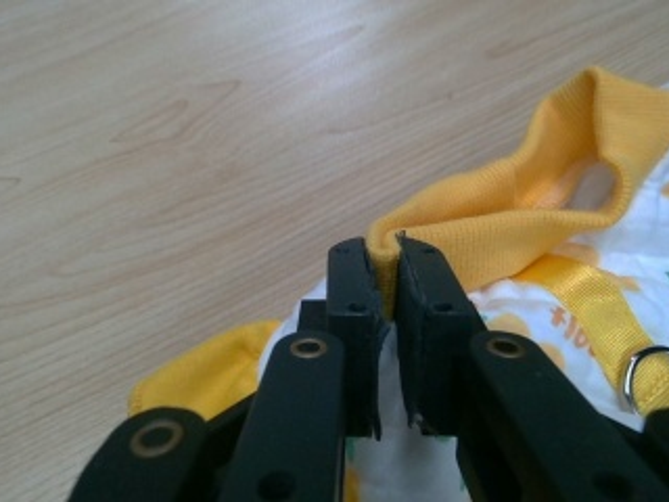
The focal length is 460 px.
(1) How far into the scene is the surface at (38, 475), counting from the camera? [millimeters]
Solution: 126 millimeters or so.
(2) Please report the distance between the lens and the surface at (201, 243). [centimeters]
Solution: About 16.3 centimeters.
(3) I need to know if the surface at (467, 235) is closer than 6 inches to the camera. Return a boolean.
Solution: True
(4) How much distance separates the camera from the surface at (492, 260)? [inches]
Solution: Approximately 4.7 inches.
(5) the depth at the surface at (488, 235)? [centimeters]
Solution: Roughly 11.3 centimeters from the viewpoint.
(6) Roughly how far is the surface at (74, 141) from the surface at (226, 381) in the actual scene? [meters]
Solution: It comes to 0.136 meters.
